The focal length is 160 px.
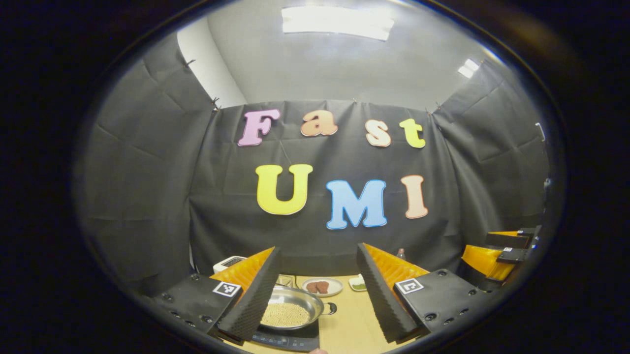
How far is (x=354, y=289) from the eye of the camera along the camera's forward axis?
57.7cm

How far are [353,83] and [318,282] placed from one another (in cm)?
294.9

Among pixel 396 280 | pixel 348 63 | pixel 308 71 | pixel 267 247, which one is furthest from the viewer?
pixel 308 71

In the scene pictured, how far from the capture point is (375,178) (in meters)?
0.959

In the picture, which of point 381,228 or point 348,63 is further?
point 348,63

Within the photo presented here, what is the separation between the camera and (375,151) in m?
1.020

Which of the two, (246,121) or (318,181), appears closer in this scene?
(318,181)

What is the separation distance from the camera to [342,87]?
2.258 m

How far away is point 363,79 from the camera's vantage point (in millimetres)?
2035

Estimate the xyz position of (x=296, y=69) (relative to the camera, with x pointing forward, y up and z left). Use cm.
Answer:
(200.2, 208.4, 29.6)

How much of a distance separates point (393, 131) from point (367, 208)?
0.713 m

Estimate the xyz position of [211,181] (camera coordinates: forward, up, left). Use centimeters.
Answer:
(89.6, -1.9, 68.6)

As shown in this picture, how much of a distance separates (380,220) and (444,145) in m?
0.887

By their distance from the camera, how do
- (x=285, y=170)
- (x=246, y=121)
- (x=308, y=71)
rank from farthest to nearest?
(x=308, y=71), (x=246, y=121), (x=285, y=170)

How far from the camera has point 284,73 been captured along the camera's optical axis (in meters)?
2.088

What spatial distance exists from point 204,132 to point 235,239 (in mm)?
979

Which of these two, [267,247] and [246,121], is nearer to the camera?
[267,247]

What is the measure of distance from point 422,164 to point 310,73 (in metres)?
2.344

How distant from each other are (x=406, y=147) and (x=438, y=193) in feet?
1.537

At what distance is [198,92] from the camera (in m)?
1.013

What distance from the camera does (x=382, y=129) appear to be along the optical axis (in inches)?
42.20

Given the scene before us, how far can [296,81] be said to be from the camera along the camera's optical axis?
2.225 metres

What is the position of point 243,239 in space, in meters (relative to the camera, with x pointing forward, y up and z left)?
(0.813, -0.408, 0.418)
